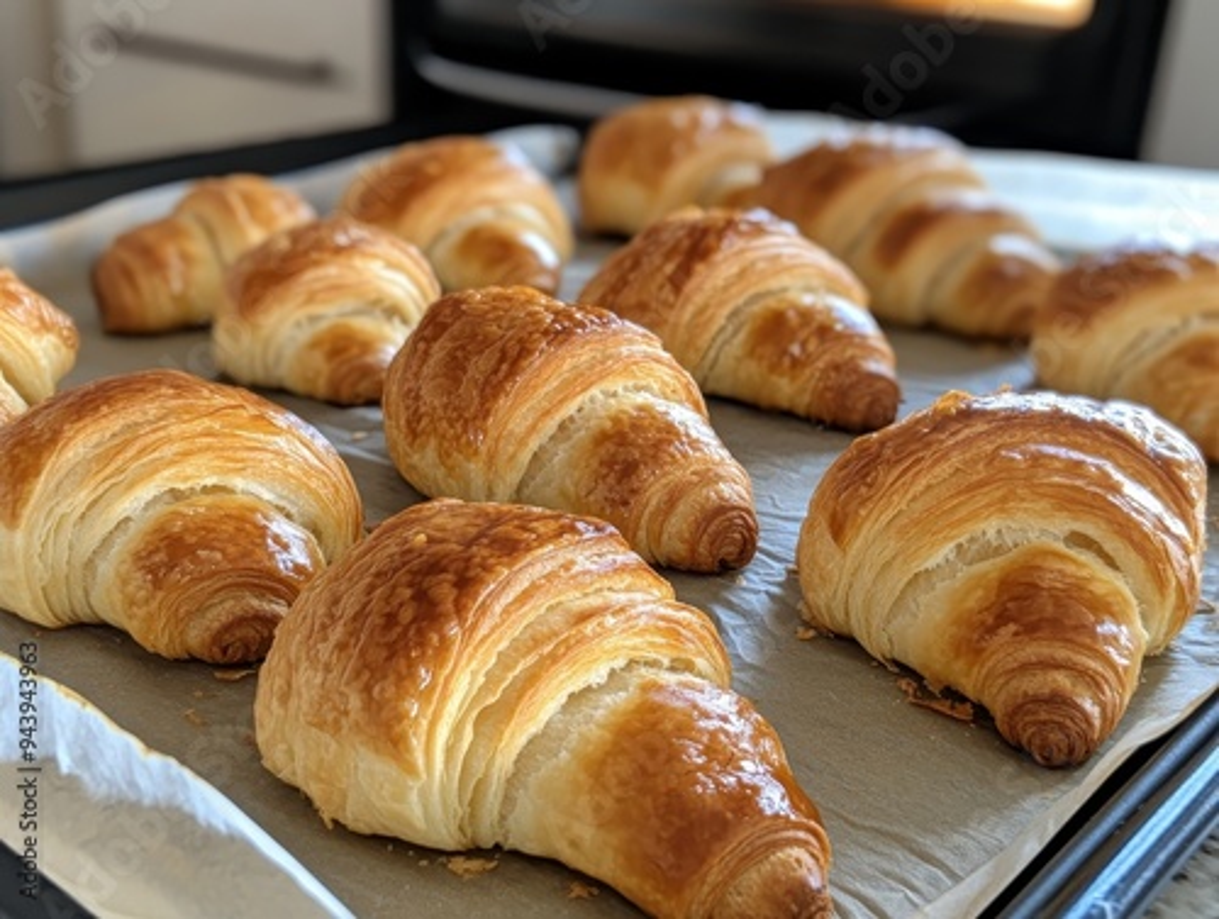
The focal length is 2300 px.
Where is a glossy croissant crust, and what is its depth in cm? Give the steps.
Pixel: (537, 715)
Edge pixels: (293, 608), (825, 847)
Apparent size = √((825 - 293)² + (847 - 608)²) = 583 px
Actual size ≈ 11.2 cm
Depth = focal length · actual size / apparent size = 2300 · 11.2 / 583 = 44.2 cm
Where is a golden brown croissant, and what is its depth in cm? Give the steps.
Pixel: (1012, 554)
Edge pixels: (803, 535), (1198, 574)
Apparent size = √((1198 - 803)² + (574 - 535)²) = 397 px
Actual size ≈ 8.7 cm
Depth = focal length · actual size / apparent size = 2300 · 8.7 / 397 = 50.4 cm
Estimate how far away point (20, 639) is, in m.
0.515
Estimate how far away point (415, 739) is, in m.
0.435
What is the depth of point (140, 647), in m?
0.512
